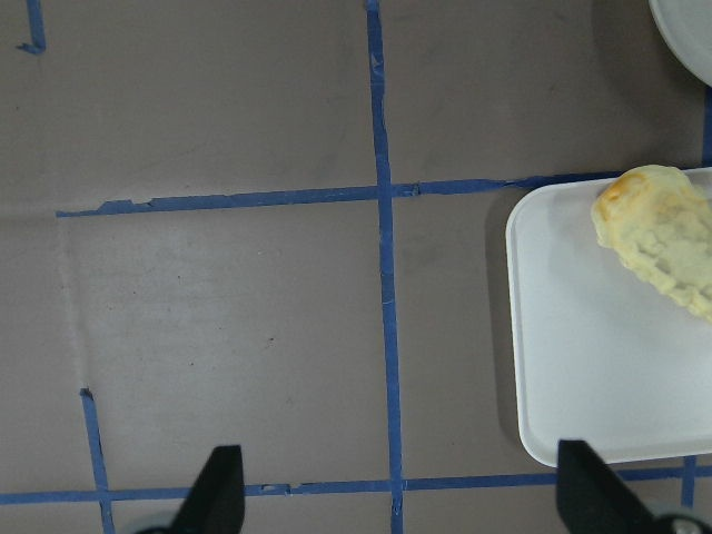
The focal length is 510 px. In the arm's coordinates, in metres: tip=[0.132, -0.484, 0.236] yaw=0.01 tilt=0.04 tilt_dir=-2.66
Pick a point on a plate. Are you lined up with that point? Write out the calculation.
Plate: pixel (614, 361)
Spot straight below the gripper: (385, 308)
Offset right in the image ~ 0.178 m
Offset up in the image ~ -0.045 m
Image right, in the arm's axes = (cos(yaw), sin(yaw)) = (cos(0.01), sin(0.01)) = (1.000, 0.010)
Image up, in the arm's axes = (-sin(yaw), cos(yaw)) = (-0.010, 1.000)
Move = offset right * image right + offset up * image up = 0.178 * (1.000, 0.010) + (-0.045) * (-0.010, 1.000) = (0.178, -0.043) m
New position = tip + move = (0.132, -0.484) + (0.178, -0.043) = (0.310, -0.527) m
Distance to move = sqrt(0.178**2 + (-0.043)**2) = 0.183 m
Lined up (within 0.02 m)? 0.183 >= 0.02, so no
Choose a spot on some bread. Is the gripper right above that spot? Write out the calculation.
Bread: pixel (653, 217)
Spot straight below the gripper: (385, 308)
Offset right in the image ~ 0.176 m
Offset up in the image ~ 0.067 m
Image right, in the arm's axes = (cos(yaw), sin(yaw)) = (cos(0.01), sin(0.01)) = (1.000, 0.010)
Image up, in the arm's axes = (-sin(yaw), cos(yaw)) = (-0.010, 1.000)
Move = offset right * image right + offset up * image up = 0.176 * (1.000, 0.010) + 0.067 * (-0.010, 1.000) = (0.175, 0.069) m
New position = tip + move = (0.132, -0.484) + (0.175, 0.069) = (0.307, -0.415) m
Distance to move = sqrt(0.175**2 + 0.069**2) = 0.188 m
Lined up (within 0.02 m)? 0.188 >= 0.02, so no
